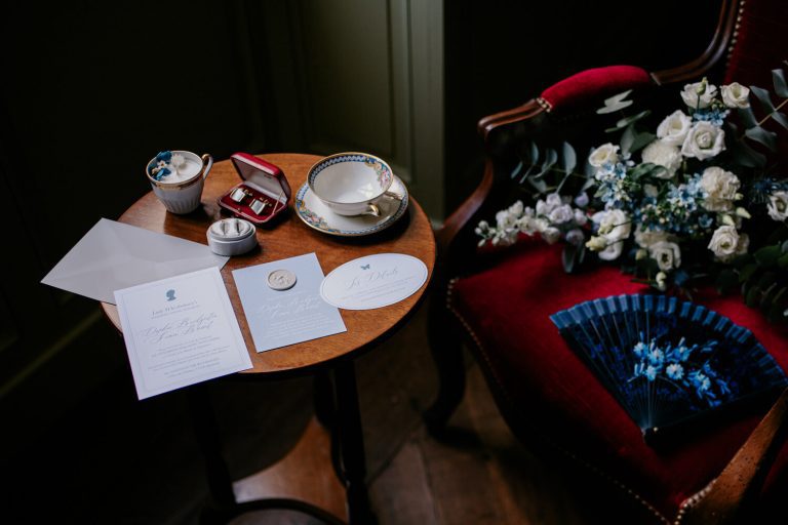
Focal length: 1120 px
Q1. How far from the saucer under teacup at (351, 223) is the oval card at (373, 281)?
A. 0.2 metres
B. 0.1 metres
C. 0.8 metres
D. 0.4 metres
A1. B

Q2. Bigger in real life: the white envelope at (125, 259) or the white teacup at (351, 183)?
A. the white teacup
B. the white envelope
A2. B

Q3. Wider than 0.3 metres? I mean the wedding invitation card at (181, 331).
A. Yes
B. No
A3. B

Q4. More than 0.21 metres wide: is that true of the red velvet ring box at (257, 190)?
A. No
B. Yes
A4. A

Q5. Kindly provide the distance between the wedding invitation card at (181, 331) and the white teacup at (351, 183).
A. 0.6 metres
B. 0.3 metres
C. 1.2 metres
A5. B

